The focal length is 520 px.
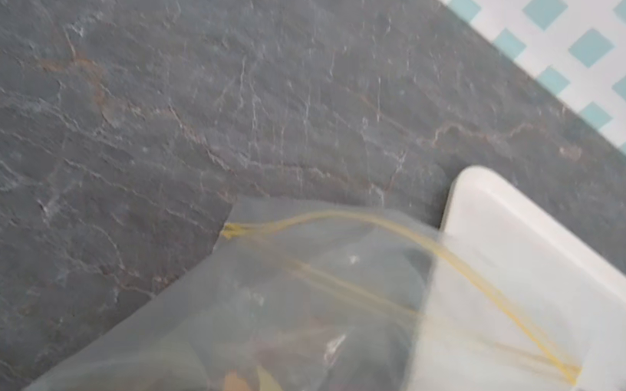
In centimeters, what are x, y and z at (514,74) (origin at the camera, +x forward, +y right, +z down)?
(49.6, 18.8, -10.7)

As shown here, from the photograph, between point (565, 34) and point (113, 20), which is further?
point (565, 34)

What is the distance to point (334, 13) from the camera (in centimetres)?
39.5

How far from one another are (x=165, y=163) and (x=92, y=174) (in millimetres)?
36

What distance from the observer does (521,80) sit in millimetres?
496

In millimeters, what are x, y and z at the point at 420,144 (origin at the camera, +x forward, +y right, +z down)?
(372, 76, -34)

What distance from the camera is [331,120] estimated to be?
0.335 meters

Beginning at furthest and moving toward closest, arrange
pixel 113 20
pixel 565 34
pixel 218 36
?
pixel 565 34 > pixel 218 36 > pixel 113 20

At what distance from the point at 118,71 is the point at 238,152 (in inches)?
2.95

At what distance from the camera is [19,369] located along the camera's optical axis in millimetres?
184

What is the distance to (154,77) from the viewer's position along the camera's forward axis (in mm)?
280

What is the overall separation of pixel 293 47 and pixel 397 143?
3.69 inches

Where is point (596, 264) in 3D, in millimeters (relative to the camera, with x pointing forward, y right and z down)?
(391, 209, 47)

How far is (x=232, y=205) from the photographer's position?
266 mm

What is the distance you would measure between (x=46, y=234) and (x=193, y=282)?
2.55 inches

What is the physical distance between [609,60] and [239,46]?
397 mm

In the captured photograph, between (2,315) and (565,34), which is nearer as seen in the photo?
(2,315)

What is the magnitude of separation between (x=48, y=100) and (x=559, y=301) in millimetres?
337

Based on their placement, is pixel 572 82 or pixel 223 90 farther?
pixel 572 82

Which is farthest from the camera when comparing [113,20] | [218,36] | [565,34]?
[565,34]

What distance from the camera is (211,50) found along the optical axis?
1.019 ft

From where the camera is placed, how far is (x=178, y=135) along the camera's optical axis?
0.269m

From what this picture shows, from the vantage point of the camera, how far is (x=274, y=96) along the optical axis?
0.319m
